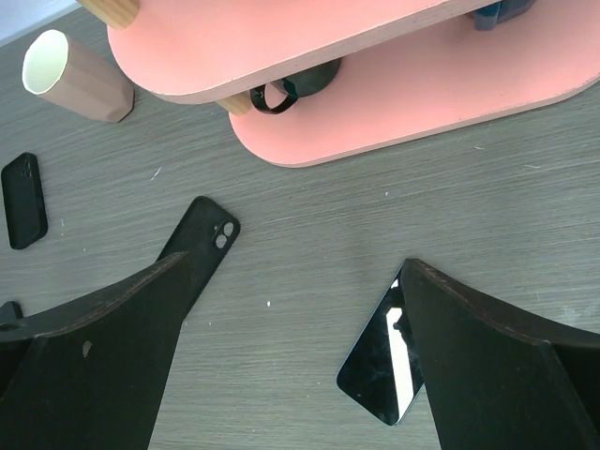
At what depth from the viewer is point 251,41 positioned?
221mm

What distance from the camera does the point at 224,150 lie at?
454 mm

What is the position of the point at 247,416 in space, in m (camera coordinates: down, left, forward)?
(0.207, 0.059, 0.393)

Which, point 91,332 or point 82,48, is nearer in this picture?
point 91,332

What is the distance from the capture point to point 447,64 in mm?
340

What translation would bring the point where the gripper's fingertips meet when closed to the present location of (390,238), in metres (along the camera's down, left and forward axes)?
(-0.004, -0.091, 0.214)

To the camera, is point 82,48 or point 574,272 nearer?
point 574,272

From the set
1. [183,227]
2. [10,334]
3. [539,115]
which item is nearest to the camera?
[10,334]

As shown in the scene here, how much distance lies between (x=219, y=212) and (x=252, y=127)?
0.108 metres

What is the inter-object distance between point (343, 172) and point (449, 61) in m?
0.144

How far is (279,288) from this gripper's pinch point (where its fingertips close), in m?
0.257

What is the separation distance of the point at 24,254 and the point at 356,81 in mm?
563

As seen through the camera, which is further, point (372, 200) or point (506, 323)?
point (372, 200)

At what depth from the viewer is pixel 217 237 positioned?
43.8 centimetres

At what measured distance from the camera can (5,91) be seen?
0.655m

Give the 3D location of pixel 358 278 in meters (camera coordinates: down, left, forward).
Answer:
(0.055, -0.057, 0.370)

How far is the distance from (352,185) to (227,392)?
266 millimetres

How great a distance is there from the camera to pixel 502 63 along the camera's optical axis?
1.059 feet

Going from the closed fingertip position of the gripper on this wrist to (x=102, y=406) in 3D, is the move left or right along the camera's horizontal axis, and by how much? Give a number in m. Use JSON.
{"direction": "left", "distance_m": 0.044}

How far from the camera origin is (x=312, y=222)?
396 millimetres

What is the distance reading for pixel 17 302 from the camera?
560 millimetres

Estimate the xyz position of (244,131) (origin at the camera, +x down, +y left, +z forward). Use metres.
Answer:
(-0.104, 0.064, 0.412)

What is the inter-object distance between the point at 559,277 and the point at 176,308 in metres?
0.315

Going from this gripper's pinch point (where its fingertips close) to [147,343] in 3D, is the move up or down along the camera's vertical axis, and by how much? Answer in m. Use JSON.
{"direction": "down", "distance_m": 0.018}

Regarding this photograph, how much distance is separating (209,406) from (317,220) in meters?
0.242

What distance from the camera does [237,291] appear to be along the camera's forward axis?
0.419 m

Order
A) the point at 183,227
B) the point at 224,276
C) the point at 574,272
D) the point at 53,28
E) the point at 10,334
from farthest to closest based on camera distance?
the point at 53,28 → the point at 183,227 → the point at 224,276 → the point at 574,272 → the point at 10,334
